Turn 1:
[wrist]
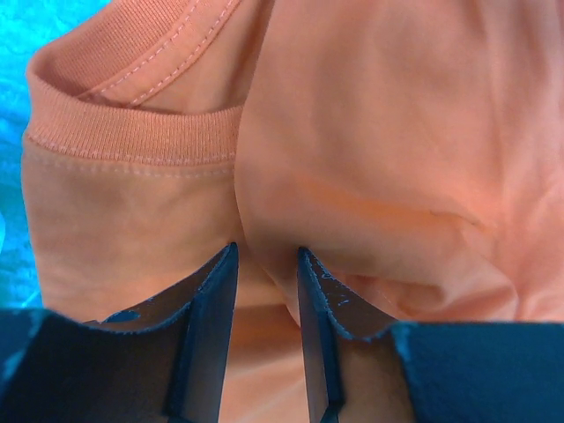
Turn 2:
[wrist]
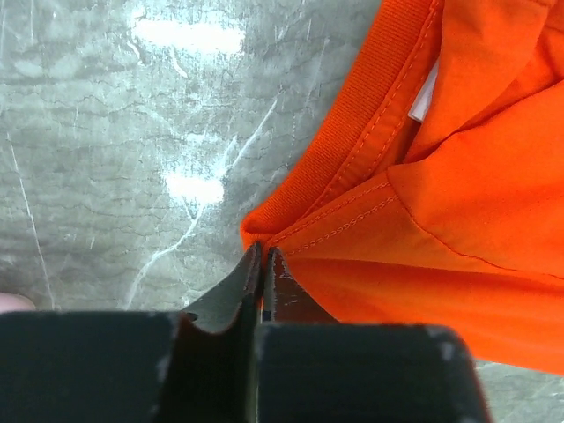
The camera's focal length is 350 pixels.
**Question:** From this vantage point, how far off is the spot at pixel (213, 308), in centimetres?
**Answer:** 8.1 centimeters

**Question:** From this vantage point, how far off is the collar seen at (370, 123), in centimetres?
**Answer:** 13.2 centimeters

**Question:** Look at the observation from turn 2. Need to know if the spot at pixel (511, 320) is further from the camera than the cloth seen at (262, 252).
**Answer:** yes

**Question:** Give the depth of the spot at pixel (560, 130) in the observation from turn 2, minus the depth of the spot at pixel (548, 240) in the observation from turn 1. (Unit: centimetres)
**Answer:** -3.6 centimeters

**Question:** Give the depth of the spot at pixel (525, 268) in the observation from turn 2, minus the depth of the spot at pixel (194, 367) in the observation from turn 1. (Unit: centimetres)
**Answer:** 6.0 centimeters

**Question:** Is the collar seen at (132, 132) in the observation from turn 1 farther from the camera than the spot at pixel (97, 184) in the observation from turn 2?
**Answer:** no

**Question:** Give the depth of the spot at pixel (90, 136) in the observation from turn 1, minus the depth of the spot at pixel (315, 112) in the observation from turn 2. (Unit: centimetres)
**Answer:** -2.1 centimeters

